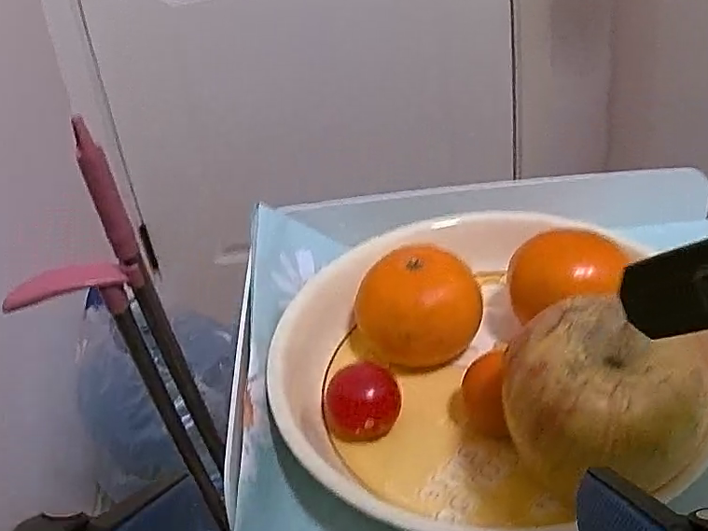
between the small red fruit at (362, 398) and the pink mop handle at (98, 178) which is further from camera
pink mop handle

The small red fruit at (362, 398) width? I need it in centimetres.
3.1

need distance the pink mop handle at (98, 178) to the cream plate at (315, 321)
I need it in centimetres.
23.1

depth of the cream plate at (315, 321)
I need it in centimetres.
32.4

